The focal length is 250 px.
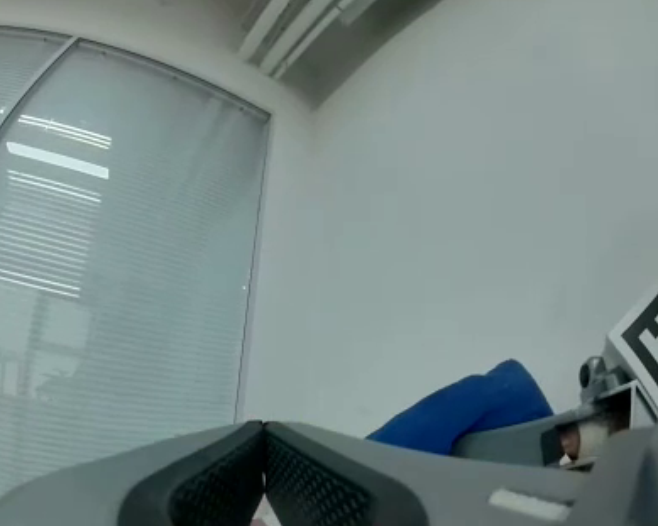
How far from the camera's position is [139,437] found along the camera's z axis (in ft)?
1.570

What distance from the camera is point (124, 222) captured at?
63.8 centimetres

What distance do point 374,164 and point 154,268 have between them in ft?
2.977

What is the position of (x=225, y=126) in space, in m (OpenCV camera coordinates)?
(-0.442, -0.651, 1.062)

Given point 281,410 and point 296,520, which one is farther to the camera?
point 281,410

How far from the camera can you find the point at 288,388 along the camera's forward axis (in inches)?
34.44

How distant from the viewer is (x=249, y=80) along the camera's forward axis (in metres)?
1.240

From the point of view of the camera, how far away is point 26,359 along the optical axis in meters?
0.326

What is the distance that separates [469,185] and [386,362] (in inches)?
22.40

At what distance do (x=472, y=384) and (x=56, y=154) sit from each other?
1113 mm

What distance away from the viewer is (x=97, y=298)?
52.1 centimetres

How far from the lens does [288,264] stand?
1.042m

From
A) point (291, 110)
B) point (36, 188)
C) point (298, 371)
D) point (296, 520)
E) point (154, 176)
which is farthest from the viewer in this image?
point (291, 110)

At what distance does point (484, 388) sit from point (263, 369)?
31.67 inches

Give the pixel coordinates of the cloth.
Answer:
(466, 408)

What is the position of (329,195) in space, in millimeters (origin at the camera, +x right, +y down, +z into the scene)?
(5, -312, 1190)

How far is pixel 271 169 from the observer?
3.728ft

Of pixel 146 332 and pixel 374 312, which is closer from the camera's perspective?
pixel 146 332
